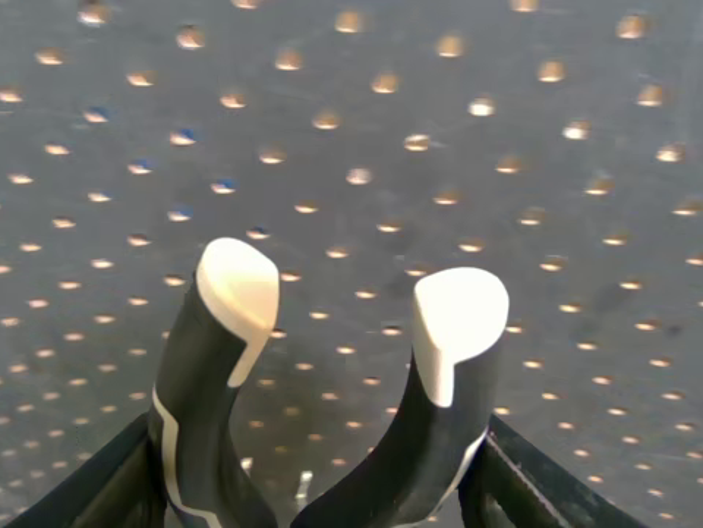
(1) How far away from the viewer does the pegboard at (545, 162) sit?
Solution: Approximately 0.13 m.
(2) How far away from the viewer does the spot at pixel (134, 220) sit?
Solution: Approximately 0.15 m.
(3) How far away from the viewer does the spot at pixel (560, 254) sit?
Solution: Approximately 0.15 m.
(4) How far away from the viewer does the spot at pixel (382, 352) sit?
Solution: Approximately 0.17 m.
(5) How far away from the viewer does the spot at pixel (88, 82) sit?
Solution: Approximately 0.13 m.
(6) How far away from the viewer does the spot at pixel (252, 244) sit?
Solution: Approximately 0.15 m.
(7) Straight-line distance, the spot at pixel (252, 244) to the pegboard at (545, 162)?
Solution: Approximately 0.09 m.
